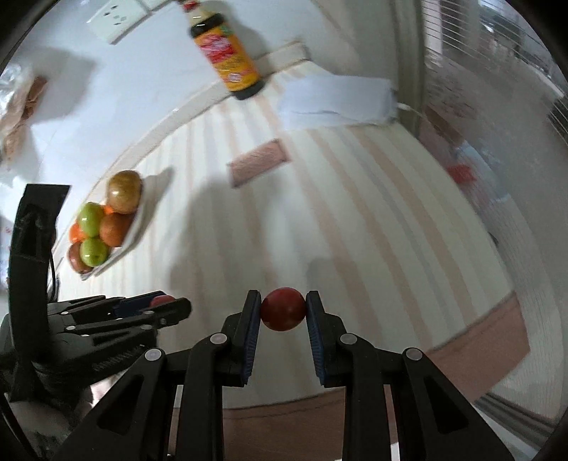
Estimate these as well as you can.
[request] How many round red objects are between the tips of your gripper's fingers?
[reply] There is one round red object between the fingertips.
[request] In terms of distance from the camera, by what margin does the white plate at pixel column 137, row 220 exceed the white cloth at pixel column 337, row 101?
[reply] approximately 5.3 cm
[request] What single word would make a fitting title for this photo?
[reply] Grasping
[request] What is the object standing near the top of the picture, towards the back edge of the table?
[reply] It is a dark bottle with a red and yellow label.
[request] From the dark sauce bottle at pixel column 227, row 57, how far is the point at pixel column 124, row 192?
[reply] approximately 25.7 cm
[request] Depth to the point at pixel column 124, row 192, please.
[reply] approximately 24.4 cm
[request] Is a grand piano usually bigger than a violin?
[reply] Yes, a grand piano is much bigger than a violin.
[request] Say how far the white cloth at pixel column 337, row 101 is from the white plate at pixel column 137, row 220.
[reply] approximately 32.5 cm
